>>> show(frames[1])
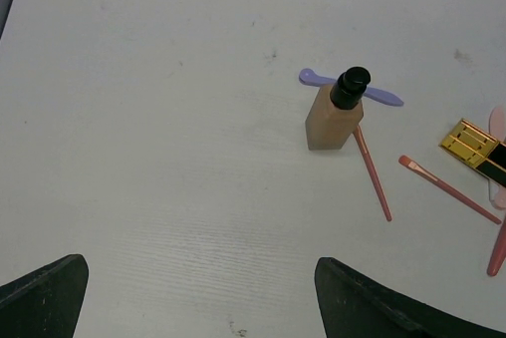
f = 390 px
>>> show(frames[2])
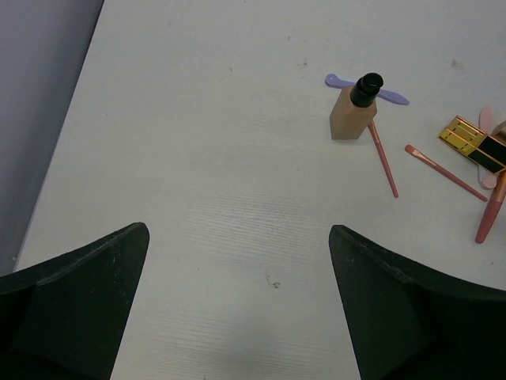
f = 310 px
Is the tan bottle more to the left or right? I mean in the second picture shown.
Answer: right
